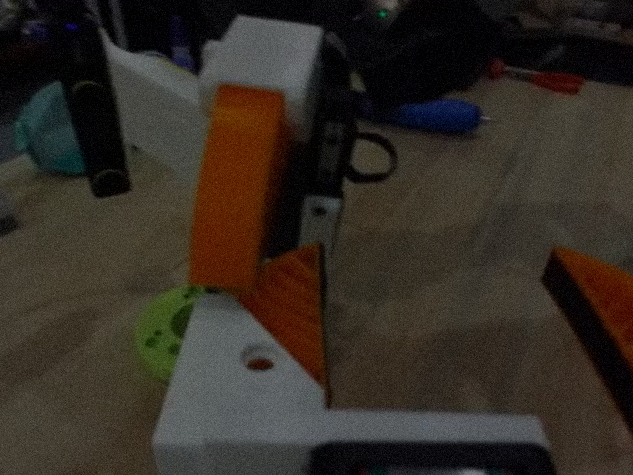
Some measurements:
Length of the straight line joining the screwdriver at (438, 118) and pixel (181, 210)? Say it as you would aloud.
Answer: Thirty-six centimetres
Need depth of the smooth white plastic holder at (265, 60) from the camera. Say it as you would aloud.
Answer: Fifteen centimetres
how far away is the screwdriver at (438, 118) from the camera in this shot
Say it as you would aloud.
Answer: Sixty-five centimetres
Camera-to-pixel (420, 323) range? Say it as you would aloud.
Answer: Thirty-nine centimetres
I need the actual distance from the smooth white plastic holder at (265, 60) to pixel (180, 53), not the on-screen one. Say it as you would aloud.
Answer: Sixty-six centimetres
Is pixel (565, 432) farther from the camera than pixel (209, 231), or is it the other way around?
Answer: Pixel (565, 432)
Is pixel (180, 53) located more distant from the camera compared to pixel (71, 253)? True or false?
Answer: True
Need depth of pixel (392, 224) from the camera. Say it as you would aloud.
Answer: Fifty centimetres
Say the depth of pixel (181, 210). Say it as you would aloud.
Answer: Fifty-one centimetres
